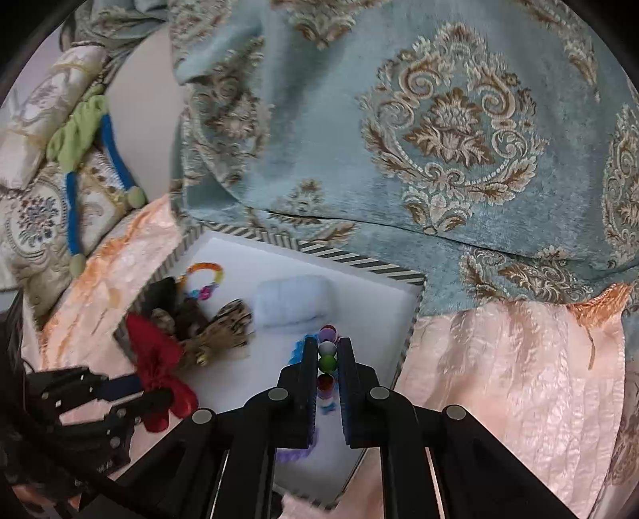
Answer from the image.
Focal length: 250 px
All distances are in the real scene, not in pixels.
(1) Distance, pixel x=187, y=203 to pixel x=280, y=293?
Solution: 11.3 in.
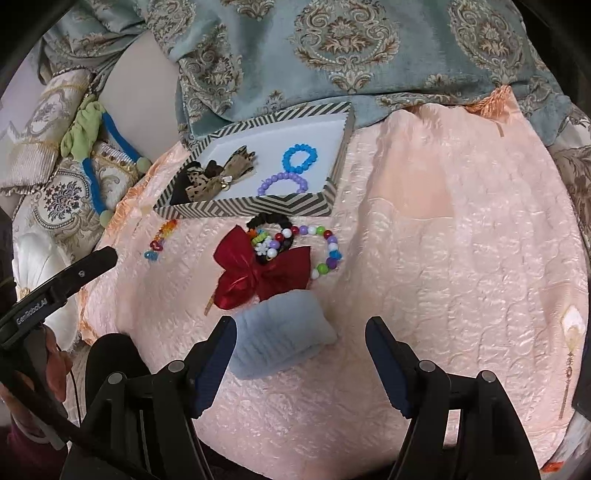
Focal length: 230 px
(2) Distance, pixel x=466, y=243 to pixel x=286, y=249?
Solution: 7.0 in.
